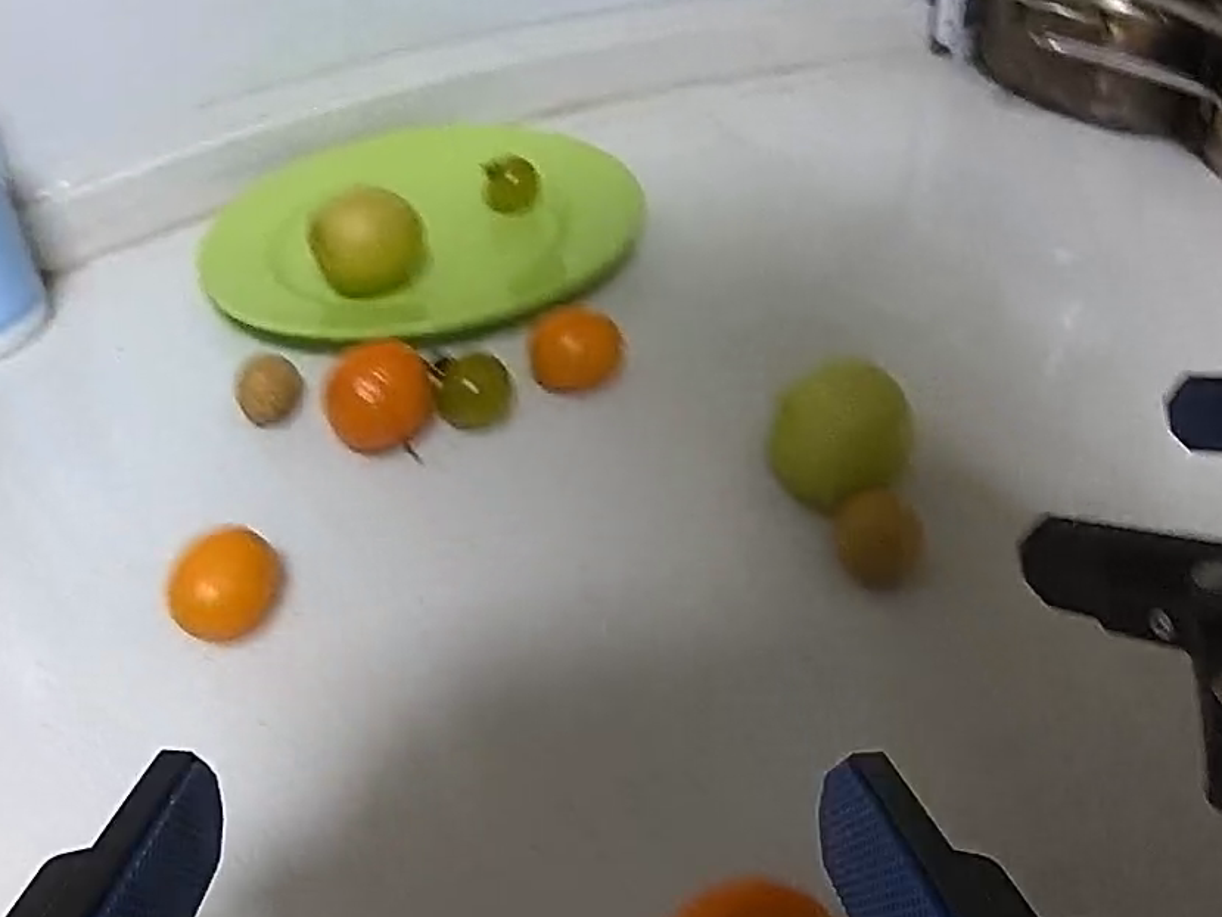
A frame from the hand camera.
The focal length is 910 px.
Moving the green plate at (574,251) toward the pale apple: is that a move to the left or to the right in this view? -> left
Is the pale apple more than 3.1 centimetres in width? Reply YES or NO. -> YES
